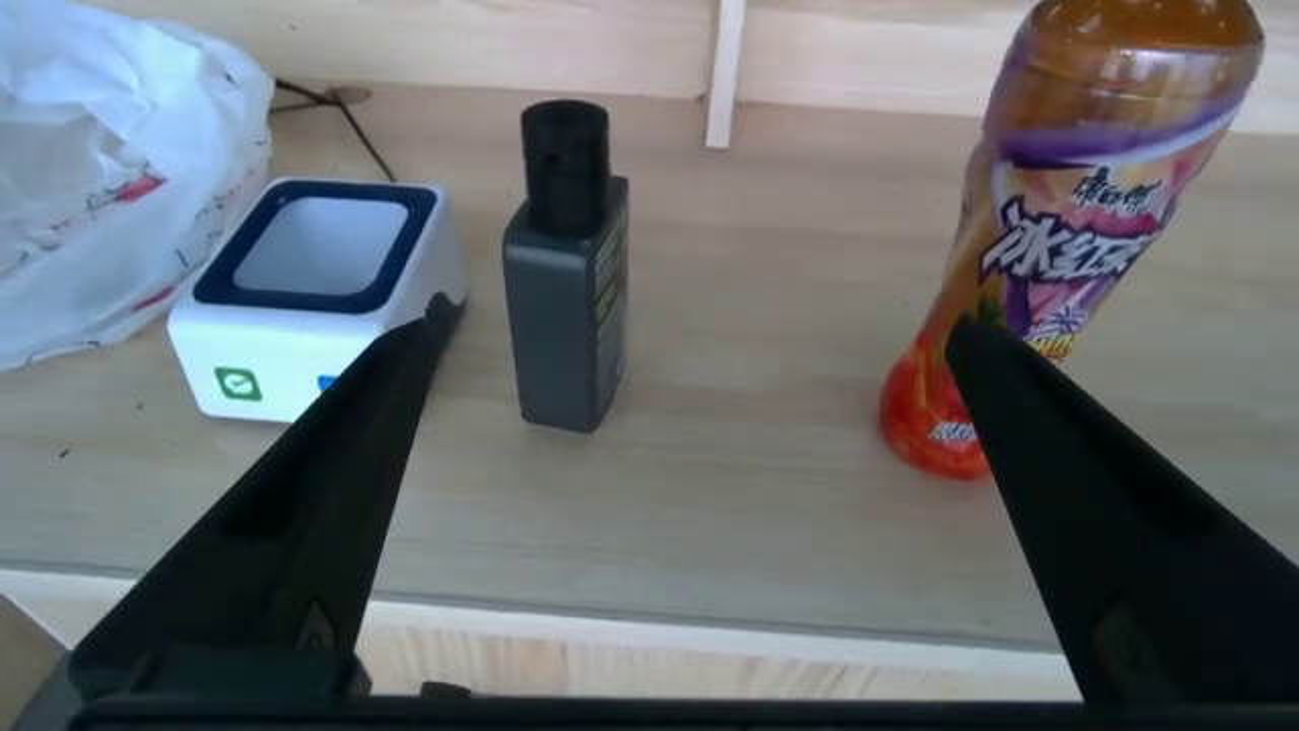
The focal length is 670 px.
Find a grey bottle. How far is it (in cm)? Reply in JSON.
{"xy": [565, 285], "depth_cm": 25.4}
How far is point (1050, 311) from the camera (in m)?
0.23
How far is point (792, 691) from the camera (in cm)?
28.4
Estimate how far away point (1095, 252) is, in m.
0.21
